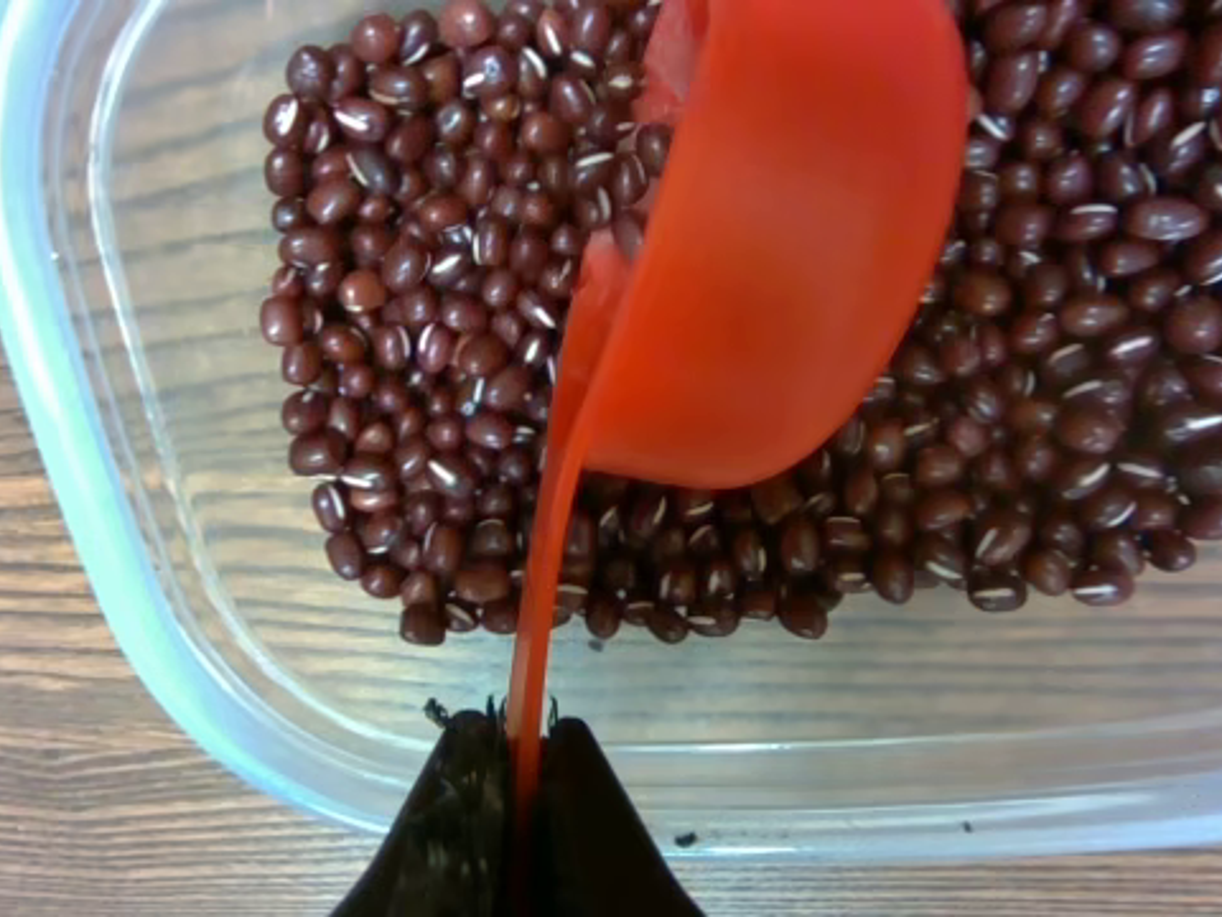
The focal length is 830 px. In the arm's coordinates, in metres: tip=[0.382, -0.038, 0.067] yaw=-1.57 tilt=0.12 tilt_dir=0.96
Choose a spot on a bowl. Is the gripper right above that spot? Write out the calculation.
Bowl: at (1060, 727)
Spot straight below the gripper: (561, 614)
Error right in the picture ≈ 0.100 m
Error up in the picture ≈ -0.045 m
Picture right, in the arm's axes = (cos(yaw), sin(yaw)) = (cos(-1.57), sin(-1.57)) = (0.001, -1.000)
Picture up, in the arm's axes = (-sin(yaw), cos(yaw)) = (1.000, 0.001)
Move = error right · picture right + error up · picture up = 0.100 · (0.001, -1.000) + (-0.045) · (1.000, 0.001) = (-0.045, -0.100) m
New position = tip + move = (0.382, -0.038) + (-0.045, -0.100) = (0.337, -0.138) m
Length of the move = √((-0.045)² + (-0.100)²) = 0.110 m
Lined up (within 0.02 m)? 0.110 ≥ 0.02, so no
